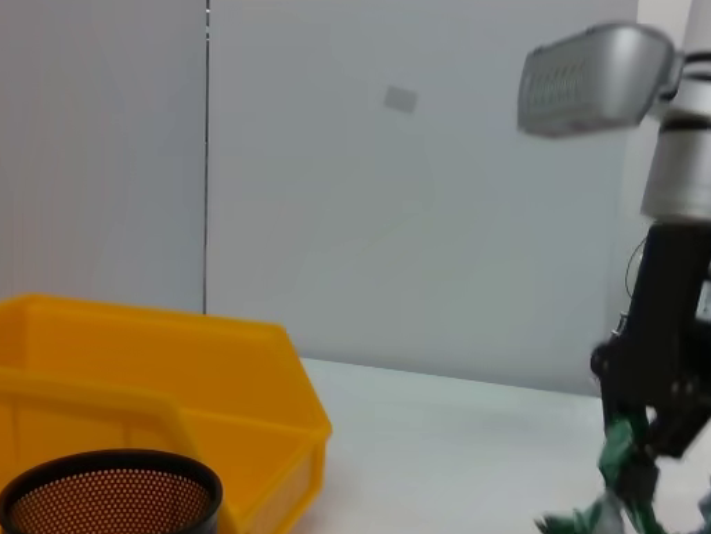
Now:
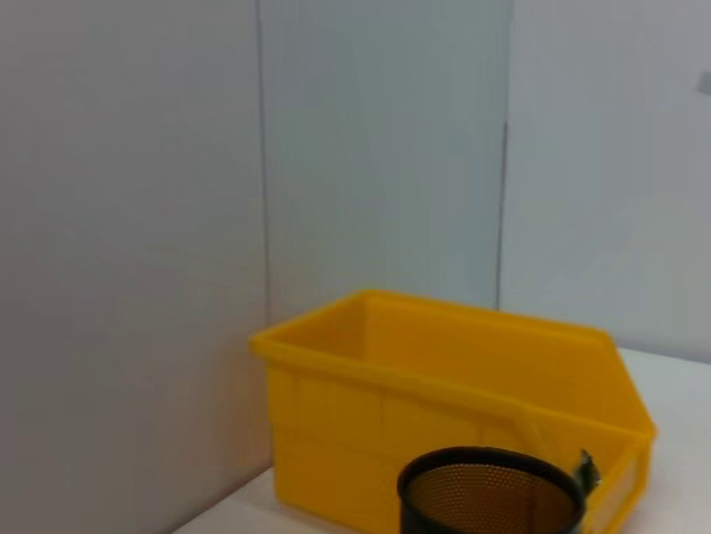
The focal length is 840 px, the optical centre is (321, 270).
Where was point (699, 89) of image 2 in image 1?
[385, 102]
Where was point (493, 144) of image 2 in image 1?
[192, 152]
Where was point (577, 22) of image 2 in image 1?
[271, 31]
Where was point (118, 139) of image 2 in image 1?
out of view
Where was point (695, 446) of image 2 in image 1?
[381, 447]
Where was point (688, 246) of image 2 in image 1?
[381, 256]
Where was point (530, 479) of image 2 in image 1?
[170, 480]
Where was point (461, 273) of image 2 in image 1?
[160, 286]
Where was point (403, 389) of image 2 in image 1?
[37, 393]
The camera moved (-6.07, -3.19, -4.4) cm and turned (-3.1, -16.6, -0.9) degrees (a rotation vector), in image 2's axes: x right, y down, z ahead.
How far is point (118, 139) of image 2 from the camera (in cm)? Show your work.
Match in image 1: out of view, so can't triangulate
Estimated depth: about 47.0 cm
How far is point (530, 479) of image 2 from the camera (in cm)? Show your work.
Match in image 1: (170, 480)
Lens distortion: small
Without the rotation = (170, 480) rotated by (3.1, 16.6, 0.9) degrees = (413, 430)
Shift in x = 413 - 530 = -117 px
Pixels from centre = 413 - 321 = 92 px
Depth = (focal length * move right - pixels from centre * move ahead) / shift = (840 * (-6.07) - 92 * (-4.4)) / (-117) = (-5098.8 - (-404.8)) / (-117) = -4694 / (-117) = 40.1 cm
